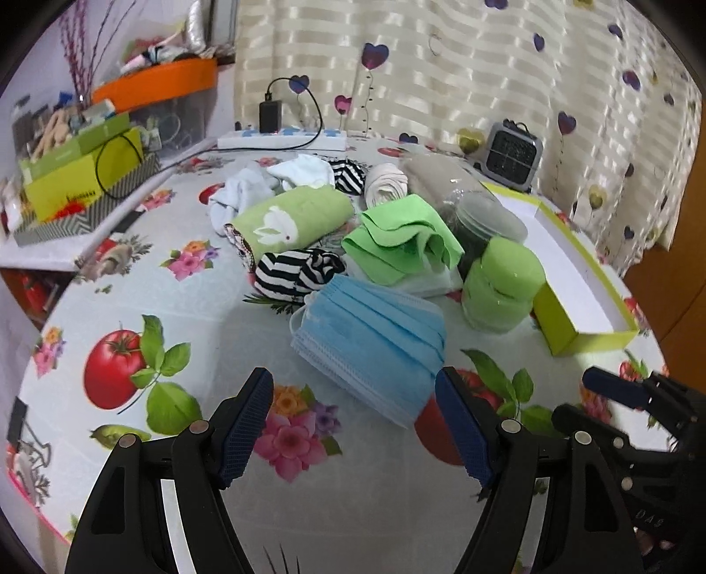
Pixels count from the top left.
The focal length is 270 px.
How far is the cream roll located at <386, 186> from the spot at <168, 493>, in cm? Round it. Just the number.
31

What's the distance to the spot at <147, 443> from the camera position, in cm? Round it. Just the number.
6

